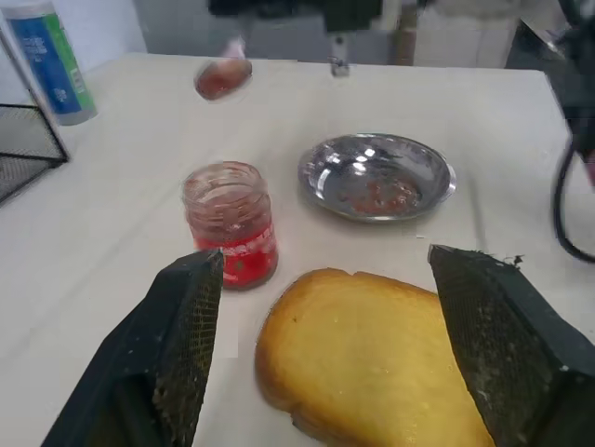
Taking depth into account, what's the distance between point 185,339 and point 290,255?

227 millimetres

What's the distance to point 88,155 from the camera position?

446 millimetres

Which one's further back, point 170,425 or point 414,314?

Point 414,314

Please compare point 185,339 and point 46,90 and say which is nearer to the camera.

Point 185,339

